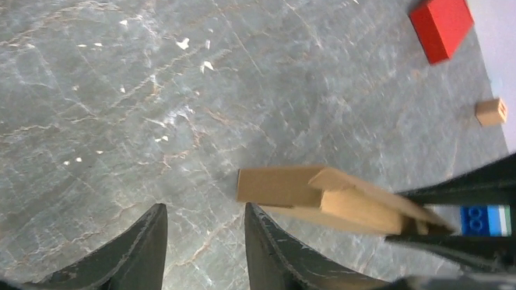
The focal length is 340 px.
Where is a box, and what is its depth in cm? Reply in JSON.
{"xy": [314, 193], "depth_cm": 20.3}
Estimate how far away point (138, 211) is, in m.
0.221
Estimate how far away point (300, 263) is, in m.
0.083
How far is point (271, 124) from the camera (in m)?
0.293
